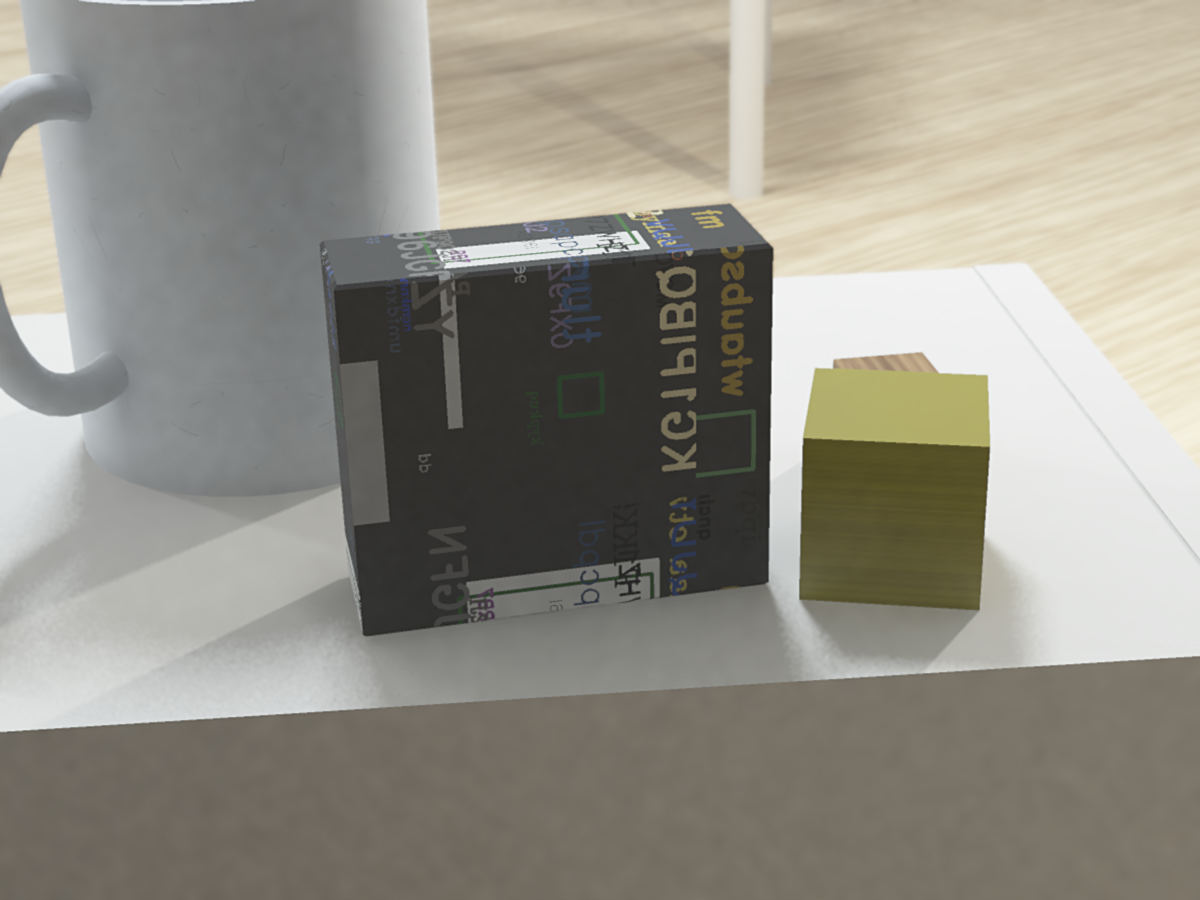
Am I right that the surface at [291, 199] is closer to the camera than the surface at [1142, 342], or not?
Yes
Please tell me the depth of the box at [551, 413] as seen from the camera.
Approximately 38.1cm
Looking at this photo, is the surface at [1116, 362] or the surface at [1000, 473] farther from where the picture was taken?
The surface at [1116, 362]
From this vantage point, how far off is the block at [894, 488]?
Approximately 38.9cm
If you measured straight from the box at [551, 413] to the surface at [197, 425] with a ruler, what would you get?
Approximately 10.5cm
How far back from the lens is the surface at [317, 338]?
Approximately 44.2cm
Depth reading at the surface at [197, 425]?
Approximately 44.6cm
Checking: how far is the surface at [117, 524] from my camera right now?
Approximately 44.2cm
